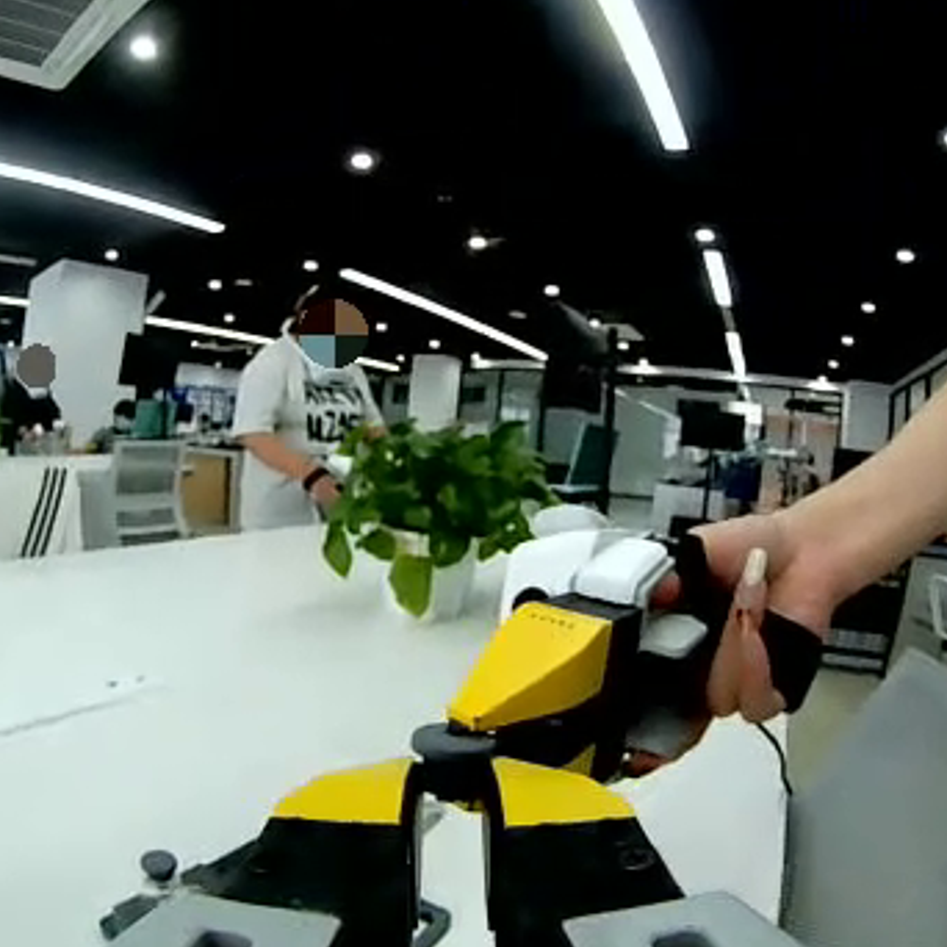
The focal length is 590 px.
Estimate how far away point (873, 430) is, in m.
4.859
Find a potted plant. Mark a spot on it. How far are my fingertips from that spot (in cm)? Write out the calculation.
Where the fingertips would meet: pixel (455, 788), depth ≈ 11.6 cm
Potted plant: pixel (433, 502), depth ≈ 80.0 cm
Forward = object depth - fingertip depth = 80.0 - 11.6 = 68.4 cm
Right of the fingertips ≈ -1.2 cm
Down from the fingertips ≈ -7.3 cm
Distance = sqrt(forward^2 + right^2 + down^2) = sqrt(68.4^2 + (-1.2)^2 + (-7.3)^2) = 68.8 cm
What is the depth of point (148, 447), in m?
2.665
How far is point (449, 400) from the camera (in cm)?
504.7
